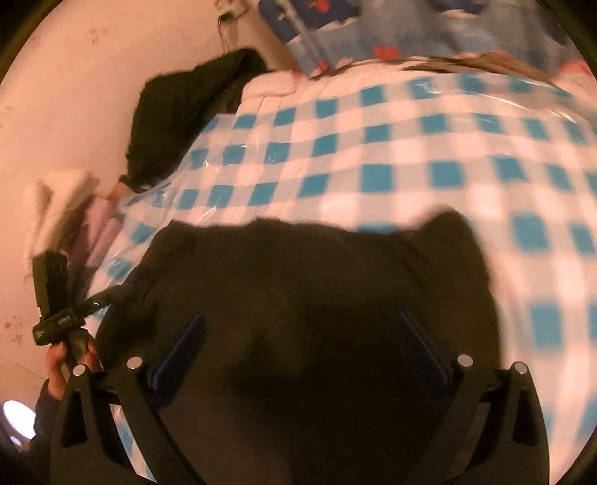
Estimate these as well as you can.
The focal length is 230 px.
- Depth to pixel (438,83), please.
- I'd estimate 305 millimetres.
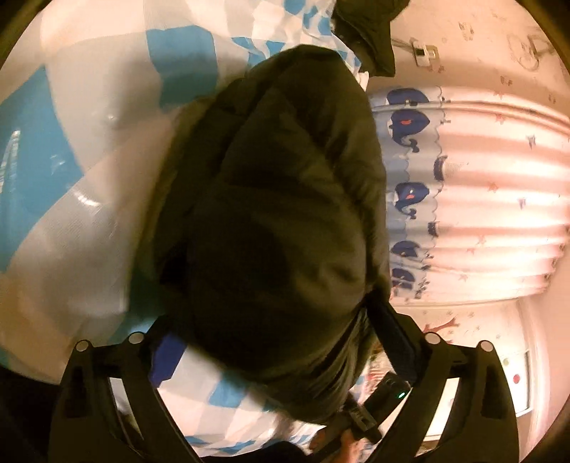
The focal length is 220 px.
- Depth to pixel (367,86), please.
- I'd estimate 810 millimetres.
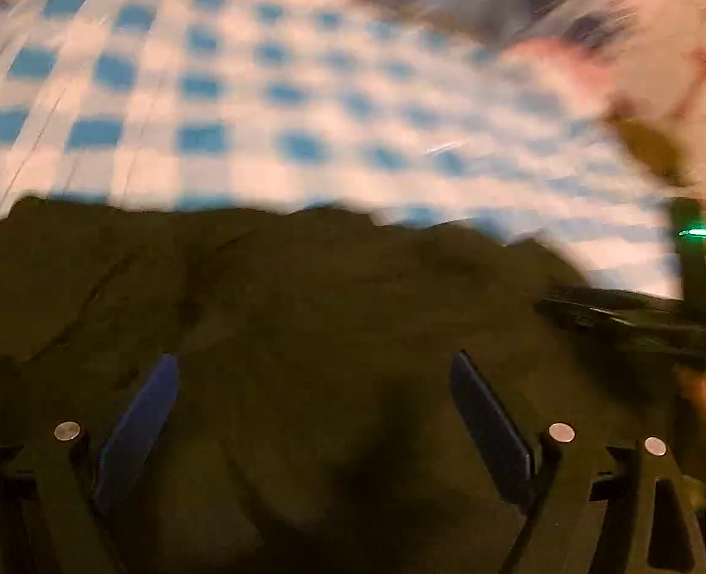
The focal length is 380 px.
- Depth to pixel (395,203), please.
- I'd estimate 397 millimetres.
